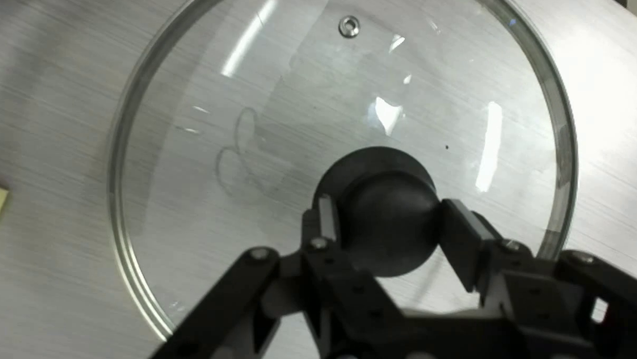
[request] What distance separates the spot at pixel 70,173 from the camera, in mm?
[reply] 237 millimeters.
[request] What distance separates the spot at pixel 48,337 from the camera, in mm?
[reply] 257 millimeters.
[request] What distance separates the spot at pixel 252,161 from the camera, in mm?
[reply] 260 millimeters.
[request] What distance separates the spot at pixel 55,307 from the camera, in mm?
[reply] 254 millimeters.
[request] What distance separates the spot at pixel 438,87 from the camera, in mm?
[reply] 268 millimeters.
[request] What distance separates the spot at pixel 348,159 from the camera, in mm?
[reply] 165 millimeters.
